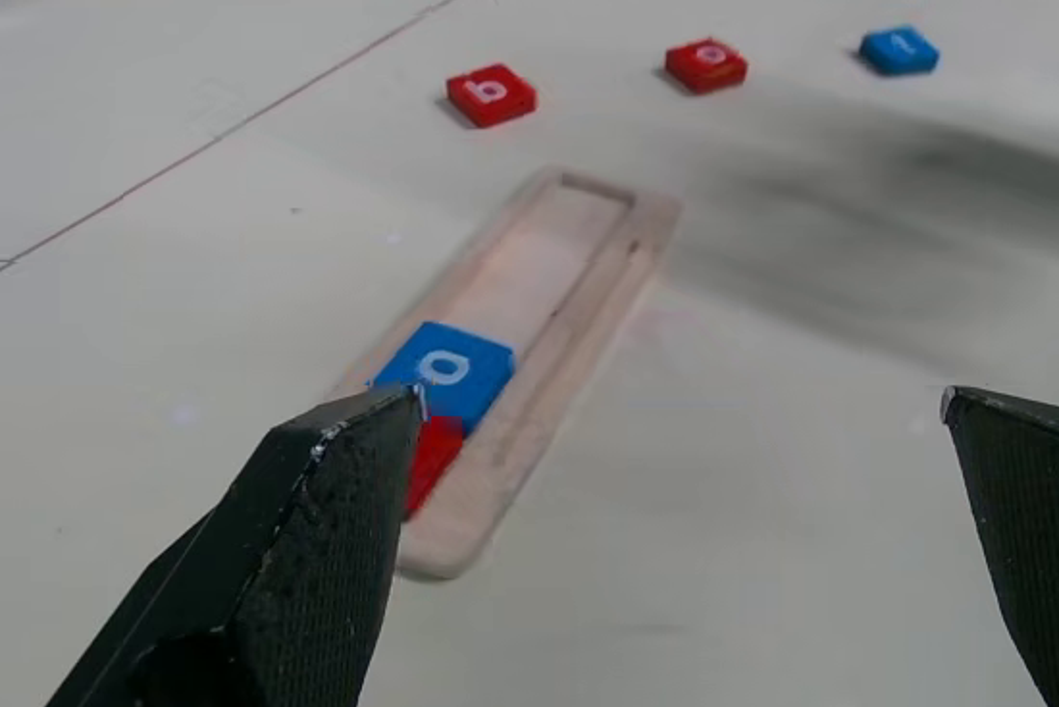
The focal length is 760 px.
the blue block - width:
1.7 inches
